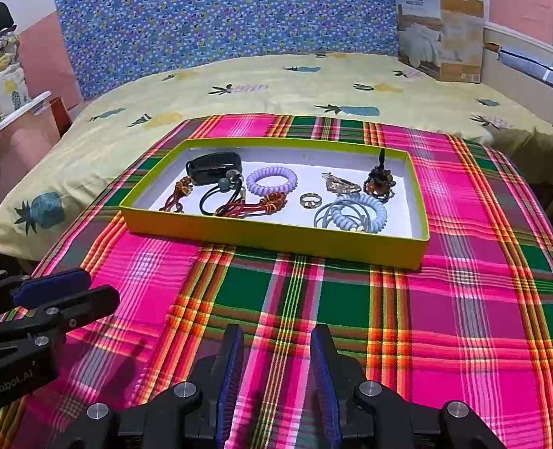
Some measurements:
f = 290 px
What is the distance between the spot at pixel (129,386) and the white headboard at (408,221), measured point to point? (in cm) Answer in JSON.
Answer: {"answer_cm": null}
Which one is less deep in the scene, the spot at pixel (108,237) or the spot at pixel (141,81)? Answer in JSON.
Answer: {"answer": "spot at pixel (108,237)"}
